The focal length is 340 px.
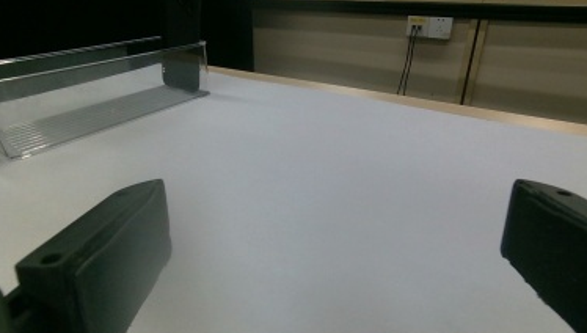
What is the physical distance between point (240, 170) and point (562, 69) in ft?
4.732

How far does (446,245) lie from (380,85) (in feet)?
4.773

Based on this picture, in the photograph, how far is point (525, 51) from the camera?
1260 mm

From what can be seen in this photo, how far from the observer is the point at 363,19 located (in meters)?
1.480

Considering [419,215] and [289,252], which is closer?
[289,252]

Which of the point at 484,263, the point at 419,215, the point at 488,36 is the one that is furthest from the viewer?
the point at 488,36

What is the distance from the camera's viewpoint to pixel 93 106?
372mm

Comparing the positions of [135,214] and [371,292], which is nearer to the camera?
[135,214]

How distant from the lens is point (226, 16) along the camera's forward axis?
134.8 cm

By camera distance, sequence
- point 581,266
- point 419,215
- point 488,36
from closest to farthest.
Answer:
point 581,266
point 419,215
point 488,36

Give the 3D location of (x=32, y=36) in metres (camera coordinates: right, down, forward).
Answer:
(-0.550, -0.273, 0.732)

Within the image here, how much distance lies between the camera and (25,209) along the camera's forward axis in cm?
26.0

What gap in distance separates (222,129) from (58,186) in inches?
6.33

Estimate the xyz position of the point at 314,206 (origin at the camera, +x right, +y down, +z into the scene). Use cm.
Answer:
(1.6, 3.0, 25.3)

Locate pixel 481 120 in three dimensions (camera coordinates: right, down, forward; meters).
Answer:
(0.219, -0.054, 0.391)

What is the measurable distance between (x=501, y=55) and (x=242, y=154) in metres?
1.370

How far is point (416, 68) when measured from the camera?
4.794 feet

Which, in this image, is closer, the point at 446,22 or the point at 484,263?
the point at 484,263

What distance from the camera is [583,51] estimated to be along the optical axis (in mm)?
1175

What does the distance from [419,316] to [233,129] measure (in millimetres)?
277

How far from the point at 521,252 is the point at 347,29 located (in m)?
1.593

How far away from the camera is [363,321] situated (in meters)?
0.168

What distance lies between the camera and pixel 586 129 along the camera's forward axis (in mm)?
402
